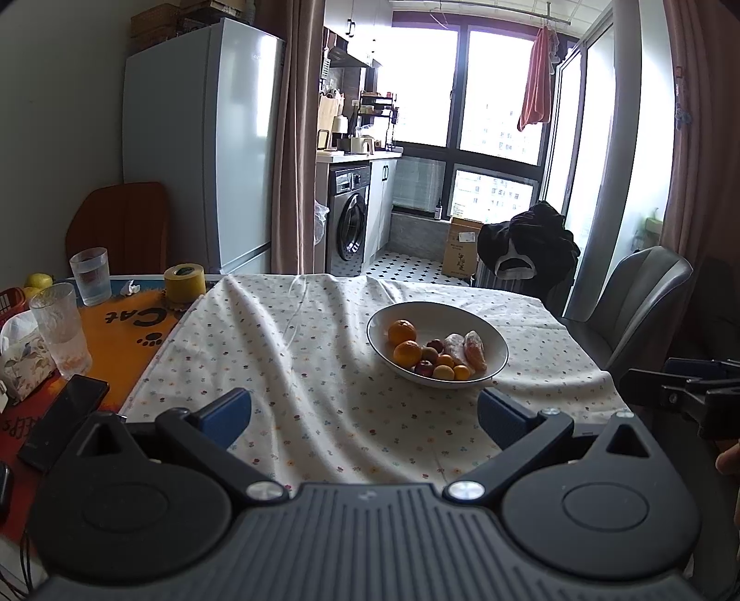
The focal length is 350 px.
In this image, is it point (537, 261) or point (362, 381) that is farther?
point (537, 261)

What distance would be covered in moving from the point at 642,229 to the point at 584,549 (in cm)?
162.0

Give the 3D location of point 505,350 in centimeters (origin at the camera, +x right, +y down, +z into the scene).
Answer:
(20.3, 6.1, 46.6)

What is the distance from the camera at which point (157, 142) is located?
3.126 feet

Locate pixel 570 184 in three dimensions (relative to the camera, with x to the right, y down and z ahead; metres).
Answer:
(1.258, -0.758, 1.736)

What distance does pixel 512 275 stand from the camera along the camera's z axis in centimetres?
135.1

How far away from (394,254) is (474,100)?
156.2 centimetres

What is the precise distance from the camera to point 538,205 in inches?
51.19

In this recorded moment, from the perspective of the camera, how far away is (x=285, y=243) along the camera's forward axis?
4.626ft

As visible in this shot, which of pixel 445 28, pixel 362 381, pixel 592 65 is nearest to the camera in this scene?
pixel 362 381

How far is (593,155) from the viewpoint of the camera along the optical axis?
4.674ft

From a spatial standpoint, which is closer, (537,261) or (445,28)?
(537,261)

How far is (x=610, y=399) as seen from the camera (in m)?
0.425

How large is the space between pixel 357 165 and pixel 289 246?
0.919m

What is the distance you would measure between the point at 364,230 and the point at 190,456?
2.367 meters

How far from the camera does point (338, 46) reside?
1617 mm

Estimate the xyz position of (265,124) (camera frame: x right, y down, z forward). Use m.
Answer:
(-0.372, -0.688, 1.113)

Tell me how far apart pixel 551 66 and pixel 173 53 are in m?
2.180

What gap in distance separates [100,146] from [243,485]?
4.794 feet

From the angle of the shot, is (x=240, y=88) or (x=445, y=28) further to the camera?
(x=445, y=28)

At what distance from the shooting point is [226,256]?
1.124m

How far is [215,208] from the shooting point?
3.304 feet

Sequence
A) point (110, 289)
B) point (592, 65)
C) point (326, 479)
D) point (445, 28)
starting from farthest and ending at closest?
point (445, 28) > point (592, 65) > point (110, 289) > point (326, 479)
